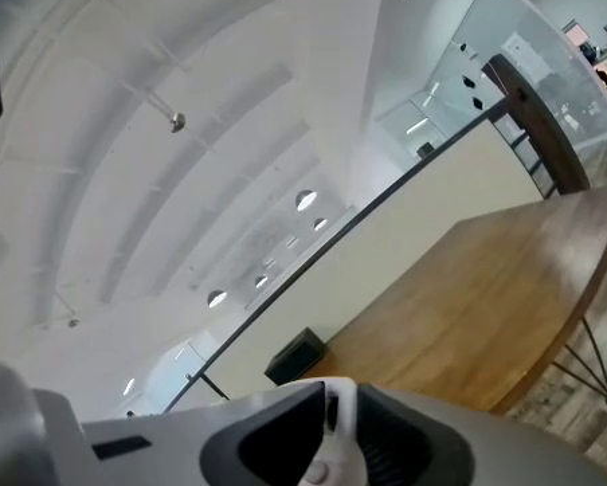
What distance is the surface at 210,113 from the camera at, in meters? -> 2.74 m
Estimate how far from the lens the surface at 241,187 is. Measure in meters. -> 4.07 m
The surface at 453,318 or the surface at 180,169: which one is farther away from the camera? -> The surface at 180,169
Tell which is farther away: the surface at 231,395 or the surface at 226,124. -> The surface at 226,124
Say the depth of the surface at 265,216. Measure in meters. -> 5.04 m
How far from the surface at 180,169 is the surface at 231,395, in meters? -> 3.38 m
